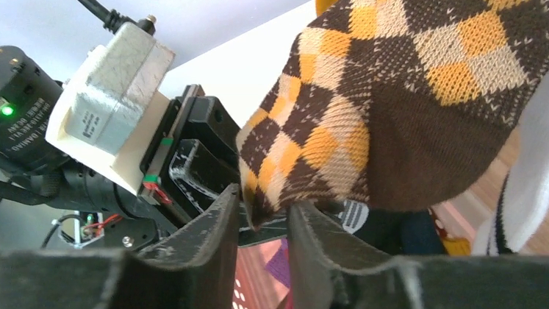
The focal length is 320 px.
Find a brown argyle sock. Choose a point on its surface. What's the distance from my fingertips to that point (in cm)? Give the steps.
Where the fingertips would meet: at (263, 190), depth ≈ 14.9 cm
Brown argyle sock: at (379, 126), depth ≈ 11.3 cm
Ahead = object depth − fingertip depth = 11.3 − 14.9 = -3.6 cm
Right of the fingertips ≈ 4.2 cm
Down from the fingertips ≈ -2.7 cm
Distance = √(ahead² + right² + down²) = √((-3.6)² + 4.2² + (-2.7)²) = 6.2 cm
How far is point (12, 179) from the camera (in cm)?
19.5
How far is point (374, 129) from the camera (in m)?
0.11
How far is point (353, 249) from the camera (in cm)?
7.6
